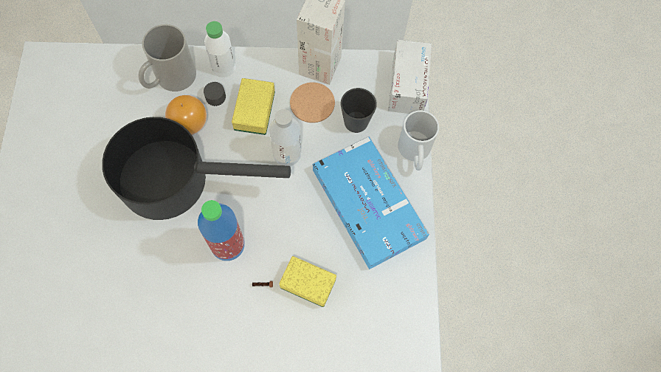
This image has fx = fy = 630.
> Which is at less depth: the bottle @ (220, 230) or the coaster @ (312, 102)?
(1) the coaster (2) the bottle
(2) the bottle
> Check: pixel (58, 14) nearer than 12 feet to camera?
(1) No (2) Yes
(2) Yes
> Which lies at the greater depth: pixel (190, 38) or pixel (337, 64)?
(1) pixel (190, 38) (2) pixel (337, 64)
(1) pixel (190, 38)
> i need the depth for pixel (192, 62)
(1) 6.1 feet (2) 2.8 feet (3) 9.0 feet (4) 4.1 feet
(4) 4.1 feet
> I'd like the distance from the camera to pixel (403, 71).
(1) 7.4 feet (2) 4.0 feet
(2) 4.0 feet
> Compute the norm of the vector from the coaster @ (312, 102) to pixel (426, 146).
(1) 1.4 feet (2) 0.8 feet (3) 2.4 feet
(2) 0.8 feet
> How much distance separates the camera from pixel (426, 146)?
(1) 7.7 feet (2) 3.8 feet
(2) 3.8 feet
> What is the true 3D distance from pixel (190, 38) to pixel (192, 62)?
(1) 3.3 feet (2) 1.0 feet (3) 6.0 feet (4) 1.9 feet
(4) 1.9 feet
